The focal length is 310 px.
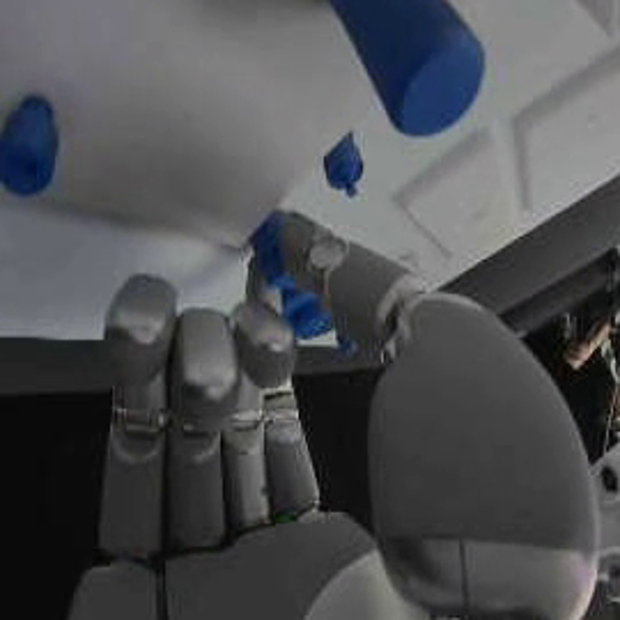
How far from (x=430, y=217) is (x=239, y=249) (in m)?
0.102

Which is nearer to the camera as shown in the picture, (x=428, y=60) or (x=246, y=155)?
(x=428, y=60)

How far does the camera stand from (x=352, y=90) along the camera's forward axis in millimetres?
83

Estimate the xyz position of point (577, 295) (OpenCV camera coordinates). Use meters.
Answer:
(1.141, -0.072, 1.029)

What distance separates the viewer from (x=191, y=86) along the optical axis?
6.6 cm

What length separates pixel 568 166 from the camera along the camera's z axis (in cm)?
15.6

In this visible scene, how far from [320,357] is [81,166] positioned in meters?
0.316

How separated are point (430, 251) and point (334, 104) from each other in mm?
151

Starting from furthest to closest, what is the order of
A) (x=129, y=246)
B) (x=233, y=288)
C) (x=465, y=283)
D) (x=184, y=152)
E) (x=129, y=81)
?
(x=465, y=283), (x=233, y=288), (x=129, y=246), (x=184, y=152), (x=129, y=81)

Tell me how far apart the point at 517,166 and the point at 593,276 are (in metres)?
1.424

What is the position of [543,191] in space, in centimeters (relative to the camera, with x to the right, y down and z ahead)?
(16.2, -7.0, 17.6)

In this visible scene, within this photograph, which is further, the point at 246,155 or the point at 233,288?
the point at 233,288

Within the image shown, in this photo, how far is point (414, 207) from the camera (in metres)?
0.150

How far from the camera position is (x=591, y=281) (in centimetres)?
102.4

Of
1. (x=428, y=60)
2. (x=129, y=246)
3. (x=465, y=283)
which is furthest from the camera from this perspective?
(x=465, y=283)

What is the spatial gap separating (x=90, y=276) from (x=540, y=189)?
26.7 cm

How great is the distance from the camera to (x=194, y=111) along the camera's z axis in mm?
72

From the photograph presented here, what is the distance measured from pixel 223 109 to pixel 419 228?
13.9 cm

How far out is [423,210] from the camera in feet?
0.500

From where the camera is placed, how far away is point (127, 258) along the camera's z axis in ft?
0.392

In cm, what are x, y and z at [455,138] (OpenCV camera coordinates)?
(6.5, -6.3, 12.4)

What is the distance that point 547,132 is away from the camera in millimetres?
121
